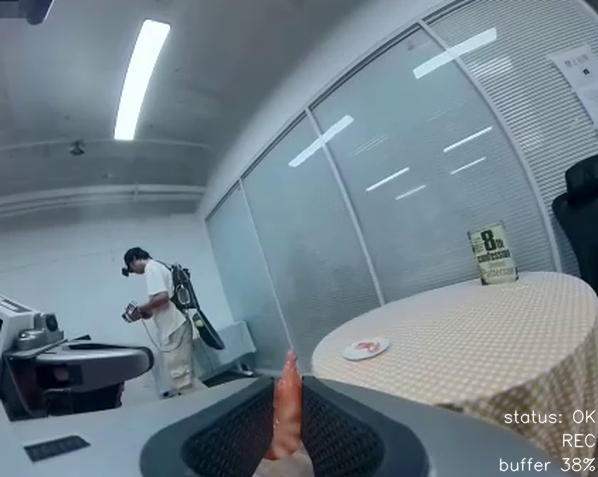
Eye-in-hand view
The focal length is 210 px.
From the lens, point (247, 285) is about 8 ft away.
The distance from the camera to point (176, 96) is 7 ft.
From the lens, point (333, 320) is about 6 ft away.
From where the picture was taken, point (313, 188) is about 6 ft away.
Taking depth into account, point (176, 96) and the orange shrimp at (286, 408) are 10 ft apart.
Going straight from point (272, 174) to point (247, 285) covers 4 ft.
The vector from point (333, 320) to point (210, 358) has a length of 5 ft.
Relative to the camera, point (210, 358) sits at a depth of 7 ft.
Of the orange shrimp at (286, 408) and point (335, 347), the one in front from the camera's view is the orange shrimp at (286, 408).
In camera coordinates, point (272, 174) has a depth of 7 ft.
